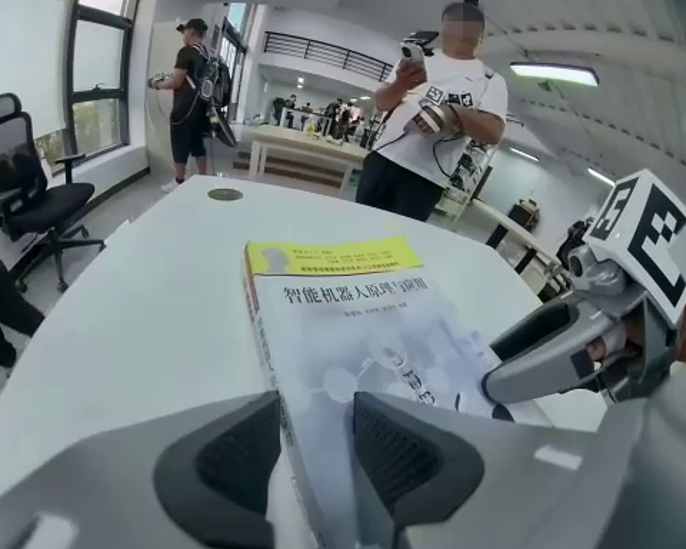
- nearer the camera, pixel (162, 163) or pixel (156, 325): pixel (156, 325)
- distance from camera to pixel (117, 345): 9.6 centimeters
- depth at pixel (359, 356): 12.7 centimeters
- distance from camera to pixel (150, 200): 156.0 centimeters
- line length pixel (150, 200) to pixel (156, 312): 235.1 centimeters
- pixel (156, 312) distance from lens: 12.7 centimeters
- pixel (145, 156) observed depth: 180.6 centimeters
